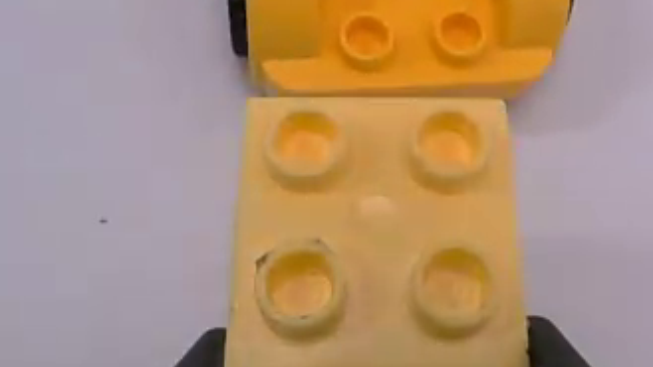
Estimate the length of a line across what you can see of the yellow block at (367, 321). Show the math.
Physical size ≈ 3.1 cm
Edge pixels: (231, 321), (524, 321)
Apparent size = 524 - 231 = 293 px
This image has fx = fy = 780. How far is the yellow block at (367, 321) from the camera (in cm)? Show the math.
Depth = focal length · physical size / apparent size = 780 · 3.1 / 293 = 8.3 cm
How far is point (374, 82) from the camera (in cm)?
13.1
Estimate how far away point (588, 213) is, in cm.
14.8
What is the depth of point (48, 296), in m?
0.131
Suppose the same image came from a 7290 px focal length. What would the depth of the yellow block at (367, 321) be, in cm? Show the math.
Depth = focal length · physical size / apparent size = 7290 · 3.1 / 293 = 77.1 cm
